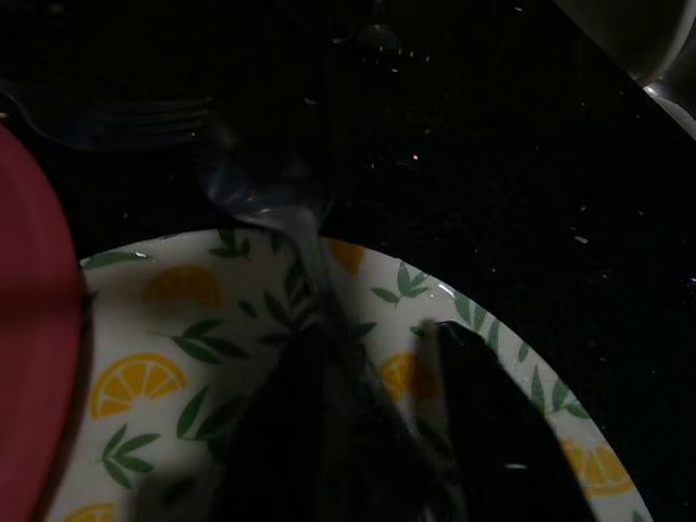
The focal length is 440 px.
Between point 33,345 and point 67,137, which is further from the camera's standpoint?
point 67,137

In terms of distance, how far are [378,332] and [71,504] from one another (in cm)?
7.6

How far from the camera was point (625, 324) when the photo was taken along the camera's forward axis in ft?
0.525

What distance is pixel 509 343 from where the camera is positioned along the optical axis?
0.130m

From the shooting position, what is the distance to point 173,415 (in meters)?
0.100

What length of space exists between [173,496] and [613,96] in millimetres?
262

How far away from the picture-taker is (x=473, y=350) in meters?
0.098

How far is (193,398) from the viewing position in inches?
4.04

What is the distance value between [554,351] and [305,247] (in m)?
0.092

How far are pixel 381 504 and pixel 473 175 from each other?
12.9cm

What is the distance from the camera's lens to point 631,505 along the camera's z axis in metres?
0.113

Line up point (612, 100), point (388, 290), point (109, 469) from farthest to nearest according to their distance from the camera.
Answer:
point (612, 100) > point (388, 290) > point (109, 469)

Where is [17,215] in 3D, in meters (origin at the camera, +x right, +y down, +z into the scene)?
(-0.088, -0.011, 0.117)

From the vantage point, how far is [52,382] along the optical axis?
9.4 cm

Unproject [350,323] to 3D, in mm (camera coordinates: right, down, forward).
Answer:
(0, 17, 116)

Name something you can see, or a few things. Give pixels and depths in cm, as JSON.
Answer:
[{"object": "plate", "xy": [141, 370], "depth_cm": 10.3}, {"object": "shiny spoon", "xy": [266, 190], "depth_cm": 13.0}]

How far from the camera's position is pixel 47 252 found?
107 millimetres

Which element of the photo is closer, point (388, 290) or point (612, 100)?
point (388, 290)
